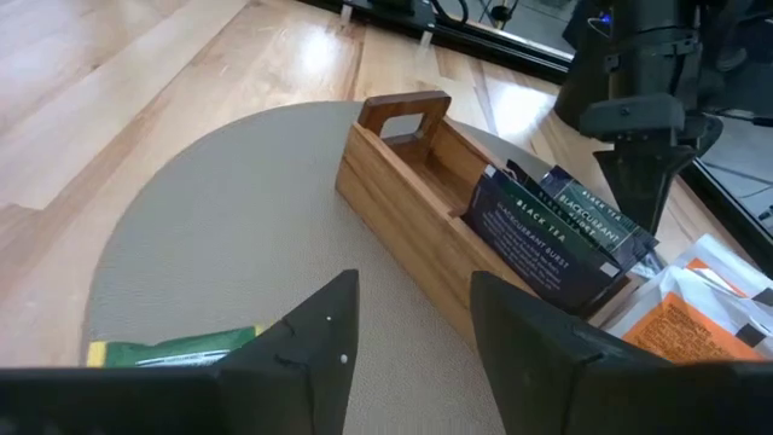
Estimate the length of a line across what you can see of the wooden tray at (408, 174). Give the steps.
Real size: about 8.8 cm
Edge pixels: (388, 249), (496, 158)
Size in the image = sqrt((496 - 388)^2 + (249 - 158)^2) = 141 px
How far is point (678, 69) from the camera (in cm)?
25.4
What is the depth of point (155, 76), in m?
0.290
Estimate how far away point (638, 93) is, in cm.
26.9
